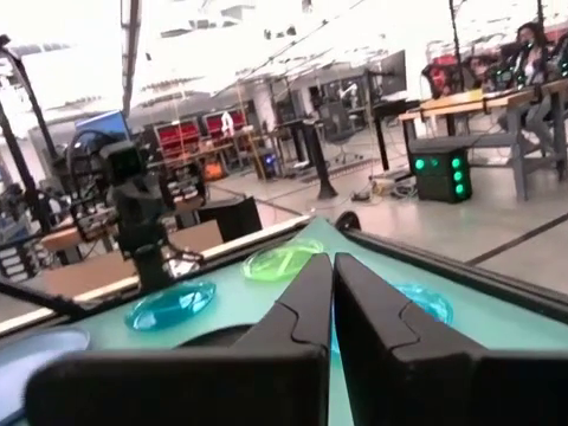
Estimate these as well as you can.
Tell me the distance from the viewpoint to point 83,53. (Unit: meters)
Around 4.15 meters.
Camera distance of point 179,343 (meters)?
About 0.53 meters.
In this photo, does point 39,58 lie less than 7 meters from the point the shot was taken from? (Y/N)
Y
